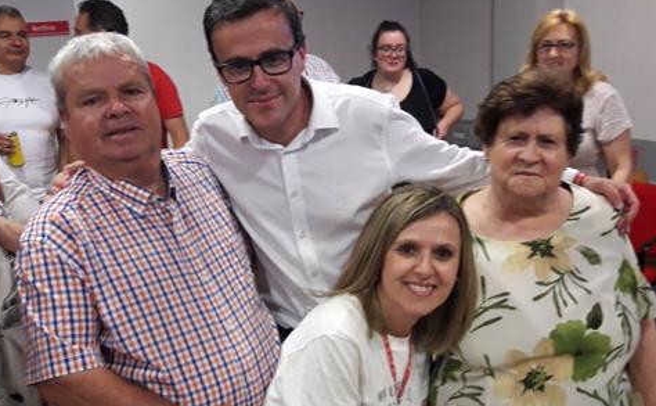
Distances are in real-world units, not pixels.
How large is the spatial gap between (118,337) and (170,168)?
1.43 feet

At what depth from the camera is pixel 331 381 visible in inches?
45.8

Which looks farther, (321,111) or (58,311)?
(321,111)

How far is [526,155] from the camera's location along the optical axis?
55.4 inches

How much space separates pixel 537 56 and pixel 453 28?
228cm

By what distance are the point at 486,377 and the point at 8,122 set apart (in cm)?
254

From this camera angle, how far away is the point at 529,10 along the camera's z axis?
408cm

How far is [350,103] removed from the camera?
1.50 metres

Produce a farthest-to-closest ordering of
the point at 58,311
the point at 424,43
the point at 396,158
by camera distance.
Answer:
the point at 424,43 → the point at 396,158 → the point at 58,311

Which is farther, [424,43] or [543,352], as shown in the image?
[424,43]

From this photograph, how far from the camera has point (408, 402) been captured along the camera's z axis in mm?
1340

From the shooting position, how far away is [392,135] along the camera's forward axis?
152 centimetres

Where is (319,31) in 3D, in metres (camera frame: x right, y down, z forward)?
(-0.07, -1.39, 4.72)

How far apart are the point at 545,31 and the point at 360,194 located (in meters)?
1.74

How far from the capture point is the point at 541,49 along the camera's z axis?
2782 millimetres

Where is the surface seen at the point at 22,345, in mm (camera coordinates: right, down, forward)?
(-705, 330, 1330)

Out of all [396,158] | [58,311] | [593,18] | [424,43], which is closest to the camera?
[58,311]

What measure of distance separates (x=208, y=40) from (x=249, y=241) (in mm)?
522

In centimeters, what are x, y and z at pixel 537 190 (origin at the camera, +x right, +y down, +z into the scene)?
(49, -3, 142)

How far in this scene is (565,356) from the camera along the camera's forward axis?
139 cm

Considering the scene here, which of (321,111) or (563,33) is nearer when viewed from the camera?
(321,111)

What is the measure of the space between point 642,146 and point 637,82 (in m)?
0.40

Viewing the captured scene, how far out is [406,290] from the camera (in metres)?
1.26
